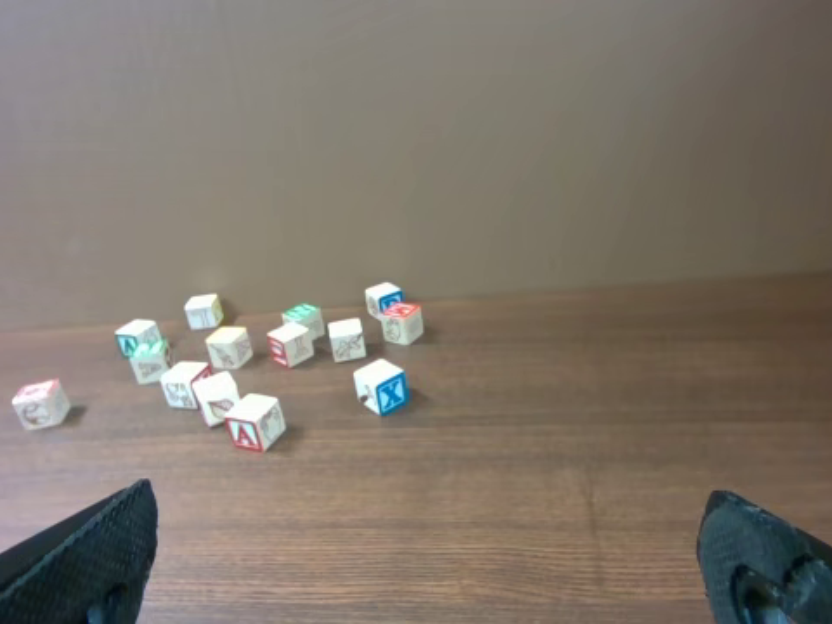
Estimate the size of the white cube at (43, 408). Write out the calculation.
True size ≈ 3.9 cm
Edges: (32, 384), (51, 425)
Size in pixels = √((51 − 32)² + (425 − 384)²) = 45 px
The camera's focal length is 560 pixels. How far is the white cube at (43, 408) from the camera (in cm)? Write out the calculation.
Distance from the camera = focal length × true size / size in pixels = 560 × 3.9 / 45 = 48.5 cm
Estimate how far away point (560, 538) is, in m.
0.322
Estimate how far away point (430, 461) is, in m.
0.395
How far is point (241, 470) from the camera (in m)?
0.408
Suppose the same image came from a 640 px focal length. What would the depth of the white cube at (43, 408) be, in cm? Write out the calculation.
Distance from the camera = focal length × true size / size in pixels = 640 × 3.9 / 45 = 55.5 cm
